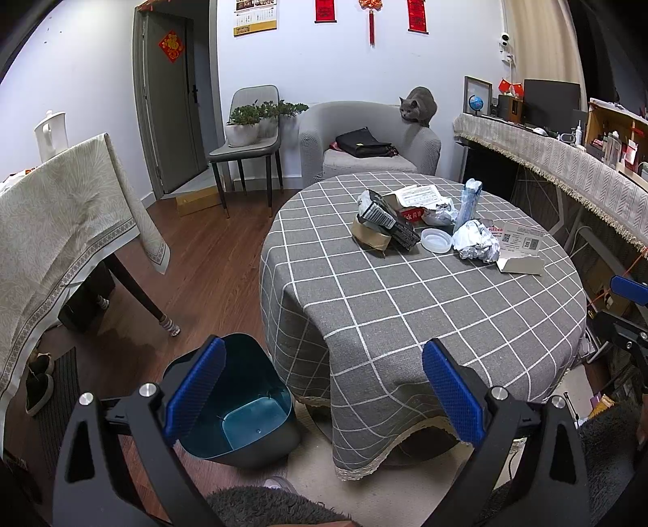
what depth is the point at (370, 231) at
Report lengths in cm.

26.1 cm

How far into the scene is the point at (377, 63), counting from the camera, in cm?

121.1 cm

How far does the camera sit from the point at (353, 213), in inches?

13.8 in

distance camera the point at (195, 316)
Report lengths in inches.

34.3 in

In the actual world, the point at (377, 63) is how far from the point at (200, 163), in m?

2.229 m

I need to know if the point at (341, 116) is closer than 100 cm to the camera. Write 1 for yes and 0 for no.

0

